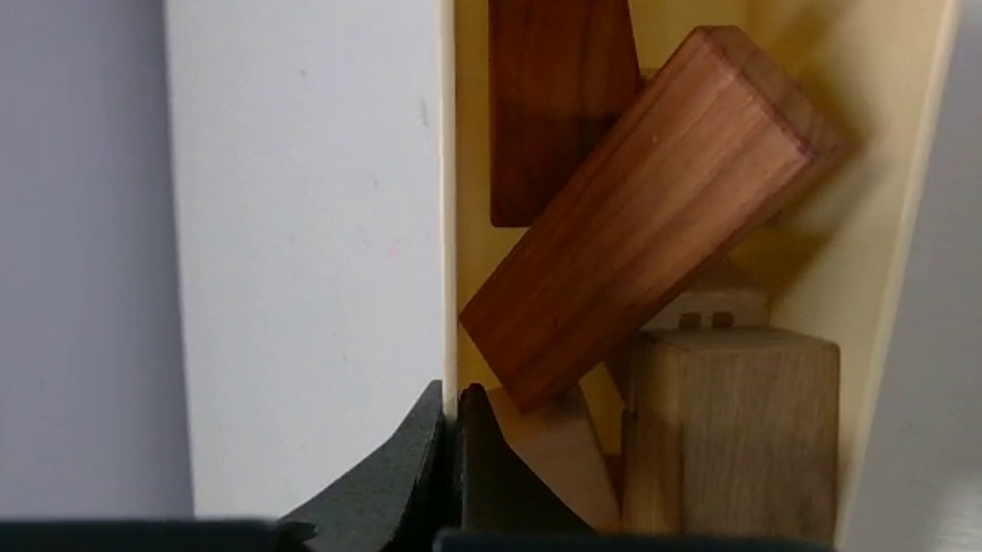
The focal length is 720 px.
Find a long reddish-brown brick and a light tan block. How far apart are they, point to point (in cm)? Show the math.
Long reddish-brown brick: at (654, 213), depth ≈ 11.6 cm
Light tan block: at (731, 433), depth ≈ 12.3 cm
Gap across the image ≈ 4.0 cm
Depth gap = 12.3 - 11.6 = 0.7 cm
Total distance = √(gap across the image² + depth gap²) = √(4.0² + 0.7²) = 4.1 cm
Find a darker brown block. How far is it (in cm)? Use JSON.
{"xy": [560, 83], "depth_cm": 13.3}
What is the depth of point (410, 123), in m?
0.340
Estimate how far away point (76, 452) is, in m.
0.496
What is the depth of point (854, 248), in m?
0.121
